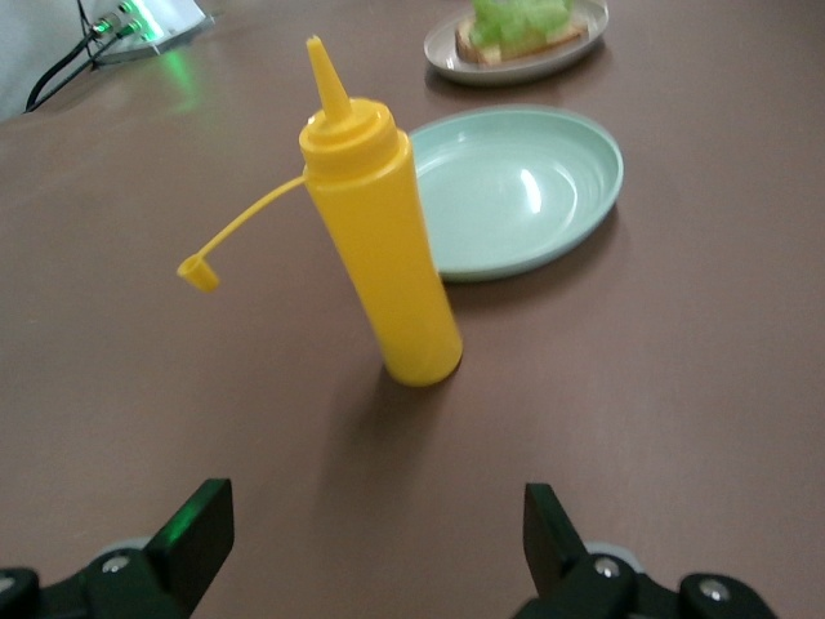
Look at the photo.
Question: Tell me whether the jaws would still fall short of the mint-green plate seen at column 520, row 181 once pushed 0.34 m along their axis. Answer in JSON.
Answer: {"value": false}

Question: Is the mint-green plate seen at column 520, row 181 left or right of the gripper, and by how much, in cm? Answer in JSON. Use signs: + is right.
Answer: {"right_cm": 9.3}

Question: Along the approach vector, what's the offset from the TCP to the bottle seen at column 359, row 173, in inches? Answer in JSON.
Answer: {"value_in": 1.3}

